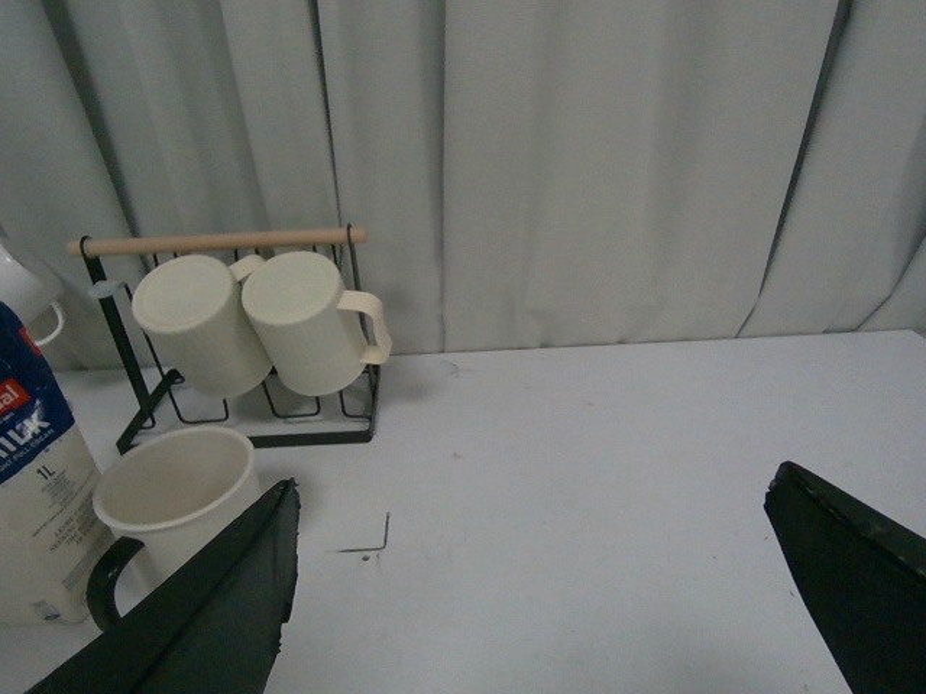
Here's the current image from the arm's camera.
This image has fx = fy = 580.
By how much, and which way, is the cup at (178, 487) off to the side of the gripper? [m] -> Left: 0.212 meters
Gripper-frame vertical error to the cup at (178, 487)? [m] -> Down: 0.218 meters
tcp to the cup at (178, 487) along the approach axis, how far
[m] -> About 0.229 meters
